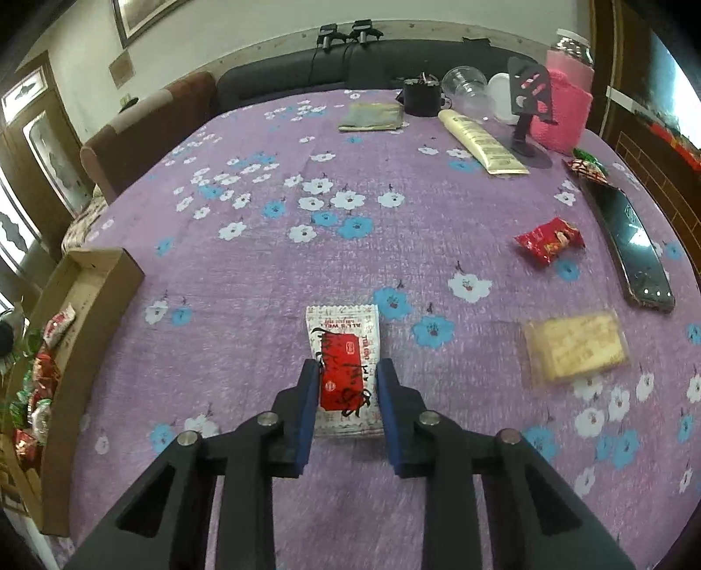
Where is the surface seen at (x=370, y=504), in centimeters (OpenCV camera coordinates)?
(1.0, 9.2, 9.3)

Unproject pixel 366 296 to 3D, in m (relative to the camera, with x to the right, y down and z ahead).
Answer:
(0.010, -0.001, 0.156)

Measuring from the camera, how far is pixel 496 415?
10.7 centimetres

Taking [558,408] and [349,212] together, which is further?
[349,212]

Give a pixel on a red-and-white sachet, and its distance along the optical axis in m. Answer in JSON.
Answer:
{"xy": [346, 373], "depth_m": 0.116}

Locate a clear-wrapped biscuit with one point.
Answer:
[575,349]

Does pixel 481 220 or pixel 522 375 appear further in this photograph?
pixel 481 220

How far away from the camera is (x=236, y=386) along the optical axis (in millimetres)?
134

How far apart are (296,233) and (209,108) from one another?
1.642 metres

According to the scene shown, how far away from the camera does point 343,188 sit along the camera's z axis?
219mm

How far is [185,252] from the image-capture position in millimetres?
206

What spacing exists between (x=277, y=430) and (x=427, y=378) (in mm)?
80

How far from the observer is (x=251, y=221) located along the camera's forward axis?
0.212 metres

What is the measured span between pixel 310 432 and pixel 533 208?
0.231m

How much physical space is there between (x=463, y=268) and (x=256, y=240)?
151 mm

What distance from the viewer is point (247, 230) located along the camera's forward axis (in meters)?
0.206

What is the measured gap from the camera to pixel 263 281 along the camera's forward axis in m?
0.172

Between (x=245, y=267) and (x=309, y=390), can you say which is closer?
(x=309, y=390)

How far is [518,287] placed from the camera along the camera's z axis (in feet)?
0.474

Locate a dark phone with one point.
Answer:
[635,250]

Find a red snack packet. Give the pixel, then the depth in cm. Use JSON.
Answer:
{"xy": [549, 241], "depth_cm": 14.3}
